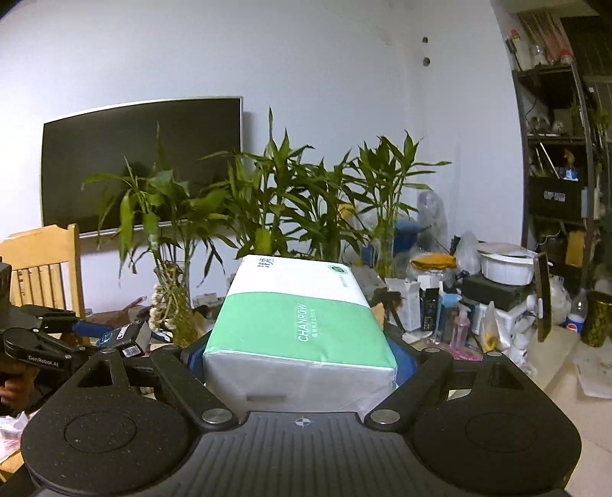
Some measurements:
For the spot at x=318, y=282 and the spot at x=493, y=343, which is farther from the camera?
spot at x=493, y=343
For the spot at x=335, y=237 and the spot at x=459, y=160, which is farther from the camera?
spot at x=459, y=160
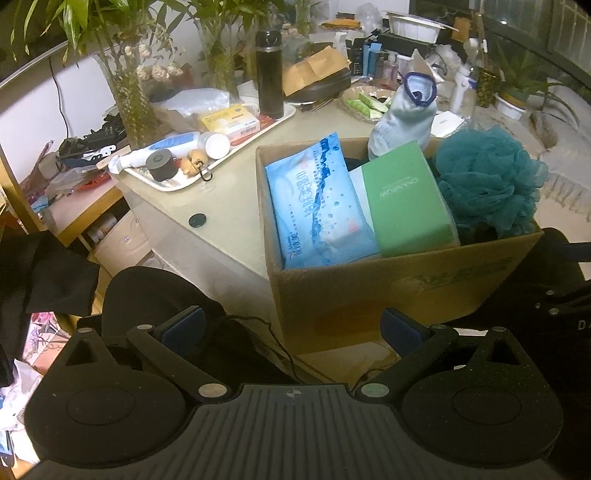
For the spot at x=465, y=251 and the spot at x=290, y=215, which is farther from the camera?
spot at x=290, y=215
For the spot at x=398, y=28 and the spot at x=121, y=52, which is farther from the camera?
spot at x=398, y=28
